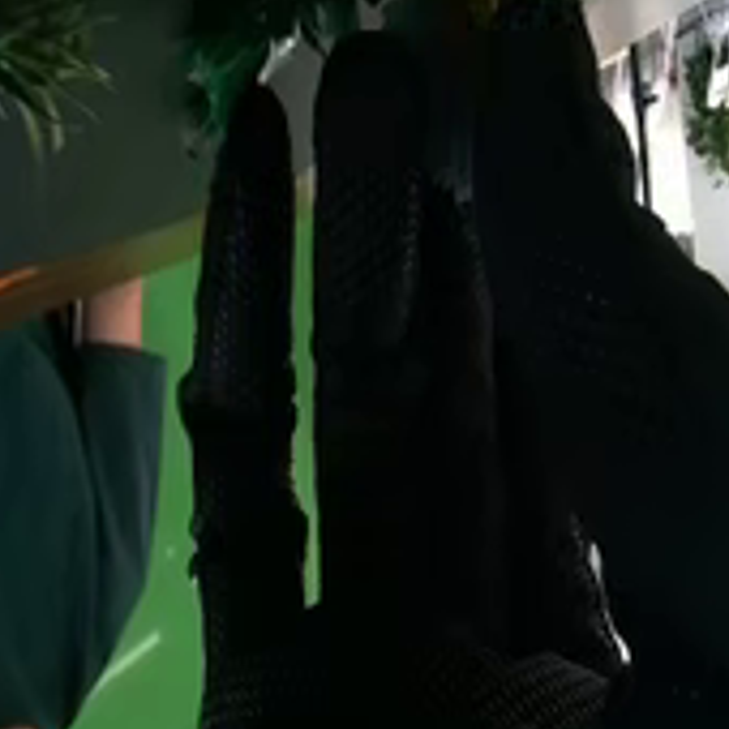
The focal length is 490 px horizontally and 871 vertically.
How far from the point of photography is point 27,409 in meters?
0.662

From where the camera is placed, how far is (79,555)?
0.696m

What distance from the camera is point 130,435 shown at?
0.751 metres

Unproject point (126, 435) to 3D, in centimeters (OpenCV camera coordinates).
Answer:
(-35.0, 5.9, 74.5)

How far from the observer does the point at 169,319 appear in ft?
4.095

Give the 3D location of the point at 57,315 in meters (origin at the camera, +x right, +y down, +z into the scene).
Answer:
(-0.435, -0.040, 0.724)

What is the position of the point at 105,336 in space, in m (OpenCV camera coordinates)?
(-0.379, -0.023, 0.743)

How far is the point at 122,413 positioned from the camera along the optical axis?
2.440 ft

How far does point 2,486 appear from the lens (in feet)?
2.118

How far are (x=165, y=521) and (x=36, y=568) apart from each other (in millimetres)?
559

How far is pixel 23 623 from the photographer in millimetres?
662

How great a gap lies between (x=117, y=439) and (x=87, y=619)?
145 mm

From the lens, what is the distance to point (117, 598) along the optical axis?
0.735m

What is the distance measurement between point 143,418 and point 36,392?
138 mm

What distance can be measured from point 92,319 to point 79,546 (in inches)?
7.24

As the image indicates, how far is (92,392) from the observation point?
2.379 ft
